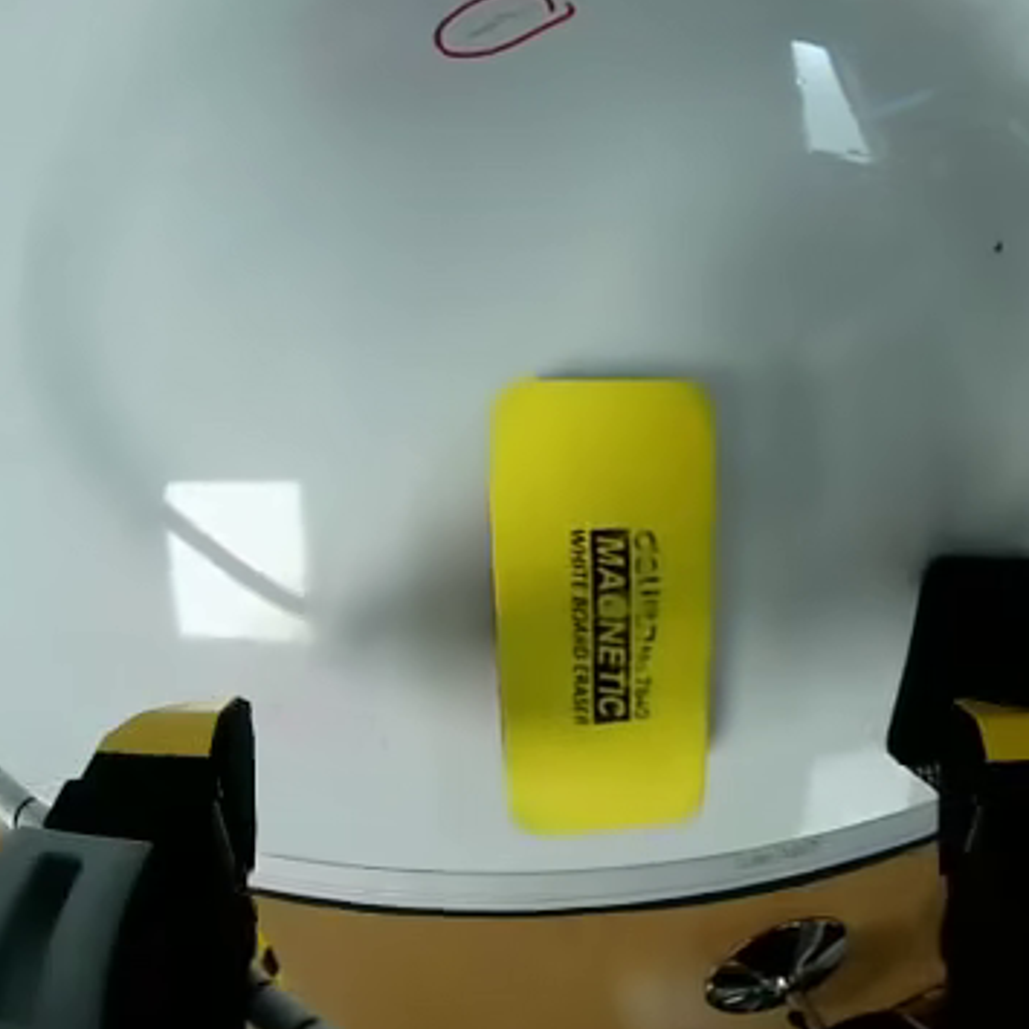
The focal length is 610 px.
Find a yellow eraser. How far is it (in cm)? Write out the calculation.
Location: (604, 465)
Opposite edges: (497, 607), (711, 607)
Size in the image = 711 - 497 = 214 px
Actual size ≈ 4.8 cm
Depth = focal length · actual size / size in the image = 610 · 4.8 / 214 = 13.7 cm
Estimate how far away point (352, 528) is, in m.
0.15
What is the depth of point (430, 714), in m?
0.15
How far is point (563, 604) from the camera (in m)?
0.13
